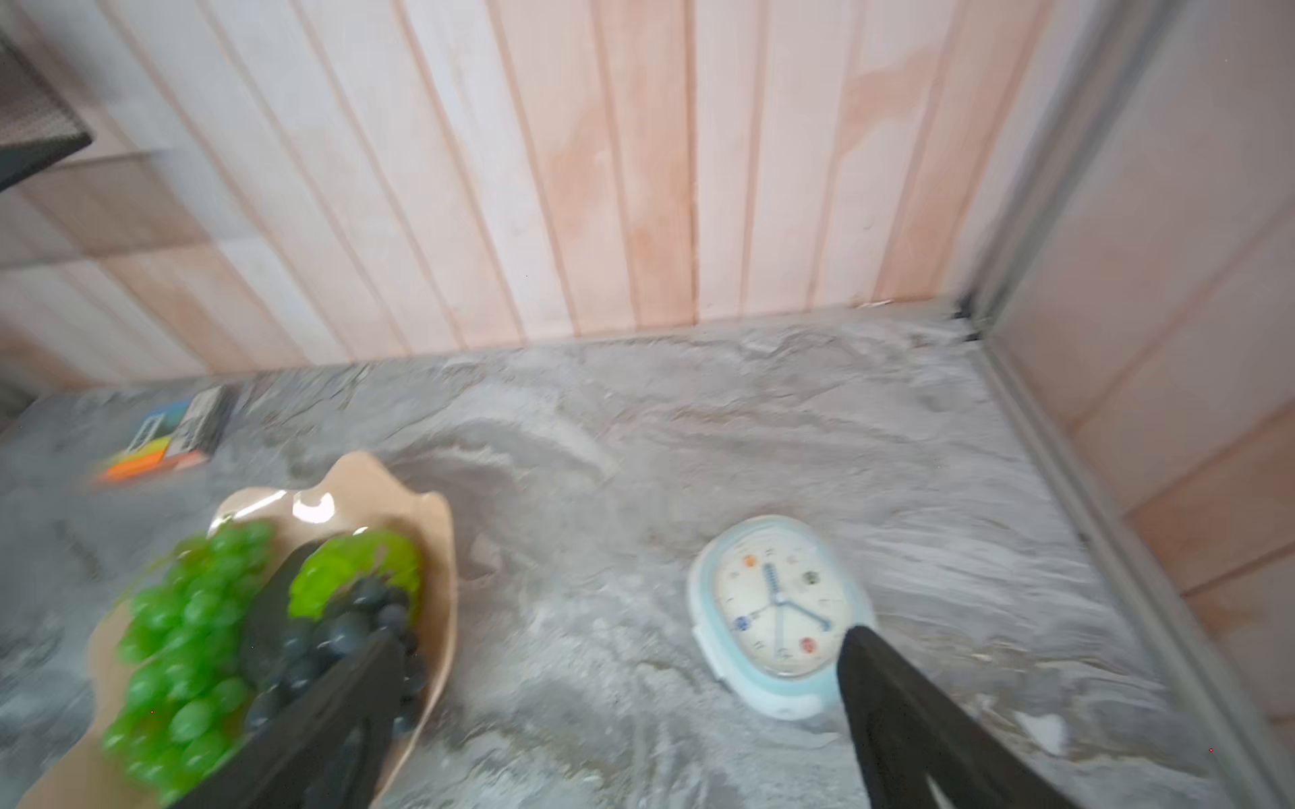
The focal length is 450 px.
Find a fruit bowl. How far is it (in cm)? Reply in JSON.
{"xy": [357, 498], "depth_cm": 36.6}
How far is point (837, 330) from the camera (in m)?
0.459
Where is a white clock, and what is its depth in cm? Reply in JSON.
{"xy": [775, 602], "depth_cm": 27.8}
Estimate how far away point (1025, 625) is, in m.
0.280
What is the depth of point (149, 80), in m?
0.371
